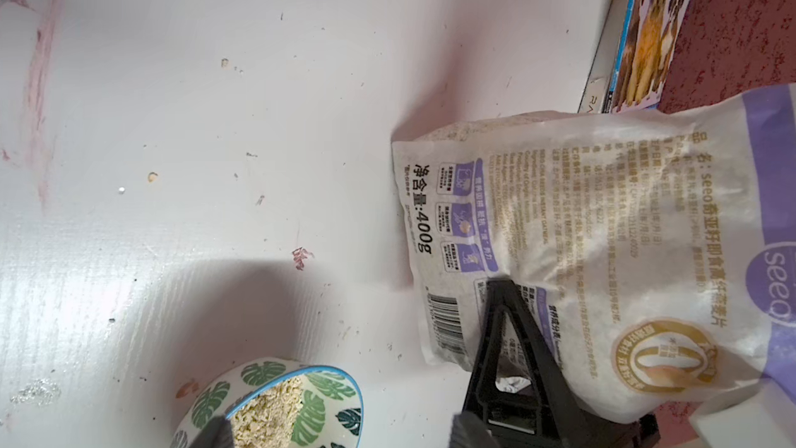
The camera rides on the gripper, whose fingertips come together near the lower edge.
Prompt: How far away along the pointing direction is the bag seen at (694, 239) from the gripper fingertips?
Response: 9cm

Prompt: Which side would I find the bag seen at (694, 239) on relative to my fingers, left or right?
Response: right

